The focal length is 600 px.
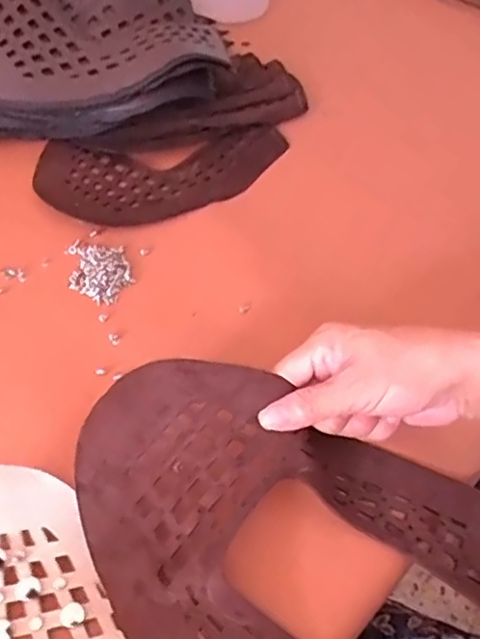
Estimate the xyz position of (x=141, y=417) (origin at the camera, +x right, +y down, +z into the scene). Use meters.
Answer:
(-0.056, 0.056, 0.334)

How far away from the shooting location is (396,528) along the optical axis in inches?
13.85

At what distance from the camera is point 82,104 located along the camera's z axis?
20.44 inches

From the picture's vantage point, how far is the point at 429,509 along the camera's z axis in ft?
1.20

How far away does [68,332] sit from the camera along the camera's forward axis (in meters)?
0.41

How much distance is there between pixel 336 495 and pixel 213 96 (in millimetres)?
390

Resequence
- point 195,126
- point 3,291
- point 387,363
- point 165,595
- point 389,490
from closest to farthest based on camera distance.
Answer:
point 165,595 → point 387,363 → point 389,490 → point 3,291 → point 195,126

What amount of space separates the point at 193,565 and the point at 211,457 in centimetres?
6.1

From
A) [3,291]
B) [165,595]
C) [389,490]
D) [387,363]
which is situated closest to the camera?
[165,595]

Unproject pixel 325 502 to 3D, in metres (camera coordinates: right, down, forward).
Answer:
(0.048, 0.105, 0.343)

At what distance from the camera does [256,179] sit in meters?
0.54

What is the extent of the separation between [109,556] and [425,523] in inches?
7.33

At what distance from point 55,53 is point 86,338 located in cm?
26.2

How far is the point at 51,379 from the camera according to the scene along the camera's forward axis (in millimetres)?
386

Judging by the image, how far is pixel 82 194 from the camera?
0.51m

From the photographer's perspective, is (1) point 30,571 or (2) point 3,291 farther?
(2) point 3,291

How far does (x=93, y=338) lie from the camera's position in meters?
0.41

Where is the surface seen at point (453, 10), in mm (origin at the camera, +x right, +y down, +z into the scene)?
(256, -373, 790)

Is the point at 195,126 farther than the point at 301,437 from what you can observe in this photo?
Yes

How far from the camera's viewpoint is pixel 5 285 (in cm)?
43.2

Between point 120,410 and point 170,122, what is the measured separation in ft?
1.10

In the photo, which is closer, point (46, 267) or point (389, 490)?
point (389, 490)

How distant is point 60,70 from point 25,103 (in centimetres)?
4.0
